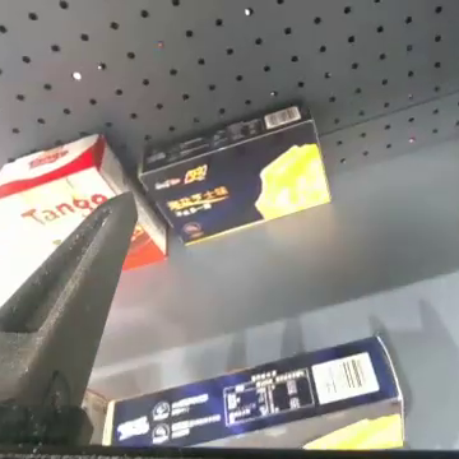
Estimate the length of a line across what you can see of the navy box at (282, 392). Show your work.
True size ≈ 12.7 cm
Edges: (158, 392), (399, 392)
Size in pixels = 399 - 158 = 241 px
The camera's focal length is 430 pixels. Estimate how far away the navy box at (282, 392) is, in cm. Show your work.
Depth = focal length · true size / size in pixels = 430 · 12.7 / 241 = 22.7 cm
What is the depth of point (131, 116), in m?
0.37
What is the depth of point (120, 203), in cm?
11.8
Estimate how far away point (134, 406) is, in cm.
23.4
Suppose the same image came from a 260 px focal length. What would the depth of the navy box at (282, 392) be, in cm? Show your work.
Depth = focal length · true size / size in pixels = 260 · 12.7 / 241 = 13.7 cm
